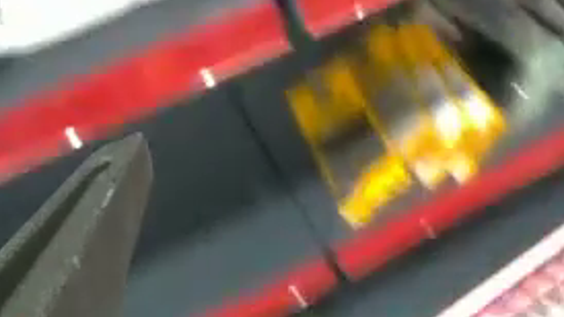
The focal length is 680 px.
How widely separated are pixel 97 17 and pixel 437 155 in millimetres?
476

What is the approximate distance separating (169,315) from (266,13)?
450 mm

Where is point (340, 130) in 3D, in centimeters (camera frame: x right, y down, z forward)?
(7.8, -3.6, 89.1)

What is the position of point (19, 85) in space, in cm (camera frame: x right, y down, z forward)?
(-18.0, -5.0, 48.7)

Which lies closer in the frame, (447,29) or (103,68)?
(103,68)

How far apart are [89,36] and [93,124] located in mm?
64

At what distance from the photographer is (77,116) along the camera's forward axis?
1.612 feet

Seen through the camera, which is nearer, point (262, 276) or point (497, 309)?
point (497, 309)

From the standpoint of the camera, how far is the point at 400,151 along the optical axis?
828mm

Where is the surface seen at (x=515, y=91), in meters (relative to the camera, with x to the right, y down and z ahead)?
(0.300, -0.086, 0.845)

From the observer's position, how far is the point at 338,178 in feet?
2.812

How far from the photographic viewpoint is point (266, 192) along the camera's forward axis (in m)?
0.888

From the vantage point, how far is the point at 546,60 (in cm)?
84.0

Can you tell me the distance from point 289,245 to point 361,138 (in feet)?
0.537

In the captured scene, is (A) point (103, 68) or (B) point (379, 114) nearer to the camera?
(A) point (103, 68)

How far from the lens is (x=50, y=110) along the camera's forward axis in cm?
48.4

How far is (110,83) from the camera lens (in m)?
0.487

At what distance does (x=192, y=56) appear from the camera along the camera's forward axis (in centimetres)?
49.7

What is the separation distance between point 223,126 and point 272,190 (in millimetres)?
131

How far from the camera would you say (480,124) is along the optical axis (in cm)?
81.5

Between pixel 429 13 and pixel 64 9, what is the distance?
0.566 metres
